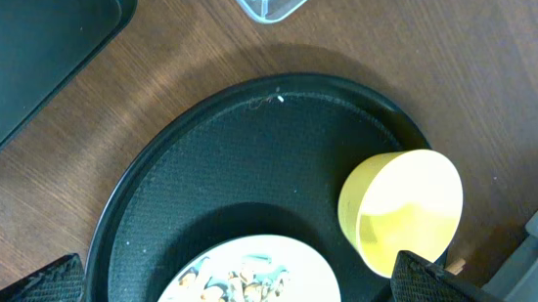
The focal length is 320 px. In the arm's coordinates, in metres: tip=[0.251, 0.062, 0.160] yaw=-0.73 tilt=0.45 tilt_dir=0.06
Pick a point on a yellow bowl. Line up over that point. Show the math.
Yellow bowl: at (400, 200)
Going straight down, the gripper lands at: (171, 169)
Offset right in the picture ≈ 0.229 m
Offset up in the picture ≈ -0.042 m
Picture right, in the arm's axes = (cos(yaw), sin(yaw)) = (cos(-0.73), sin(-0.73)) = (0.745, -0.667)
Picture up, in the arm's axes = (-sin(yaw), cos(yaw)) = (0.667, 0.745)
Move = offset right × picture right + offset up × picture up = 0.229 × (0.745, -0.667) + (-0.042) × (0.667, 0.745) = (0.143, -0.184) m
Goal = tip + move = (0.251, 0.062) + (0.143, -0.184) = (0.394, -0.122) m
Length of the move = √(0.143² + (-0.184)²) = 0.233 m
Lined up before moving (within 0.02 m)? 0.233 ≥ 0.02, so no
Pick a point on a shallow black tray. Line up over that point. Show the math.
Shallow black tray: at (20, 33)
Going straight down, the gripper lands at: (171, 169)
Offset right in the picture ≈ -0.098 m
Offset up in the picture ≈ 0.097 m
Picture right, in the arm's axes = (cos(yaw), sin(yaw)) = (cos(-0.73), sin(-0.73)) = (0.745, -0.667)
Picture up, in the arm's axes = (-sin(yaw), cos(yaw)) = (0.667, 0.745)
Move = offset right × picture right + offset up × picture up = -0.098 × (0.745, -0.667) + 0.097 × (0.667, 0.745) = (-0.008, 0.138) m
Goal = tip + move = (0.251, 0.062) + (-0.008, 0.138) = (0.243, 0.200) m
Length of the move = √((-0.008)² + 0.138²) = 0.138 m
Lined up before moving (within 0.02 m)? 0.138 ≥ 0.02, so no
